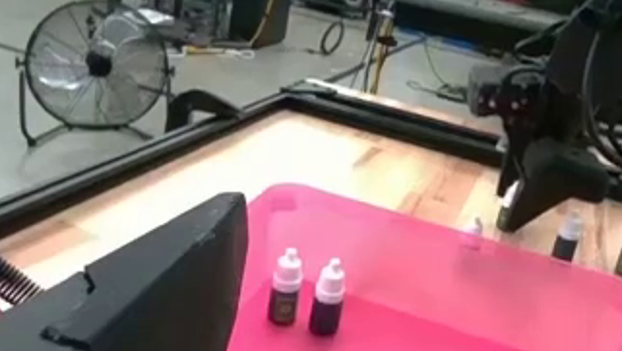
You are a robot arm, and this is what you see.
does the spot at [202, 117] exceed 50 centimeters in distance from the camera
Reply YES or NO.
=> YES
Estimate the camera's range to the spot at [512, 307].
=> 44.3 centimeters
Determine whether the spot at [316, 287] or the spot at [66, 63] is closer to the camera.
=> the spot at [316, 287]
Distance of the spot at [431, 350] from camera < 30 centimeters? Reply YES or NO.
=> NO
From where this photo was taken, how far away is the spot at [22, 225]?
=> 53.6 centimeters
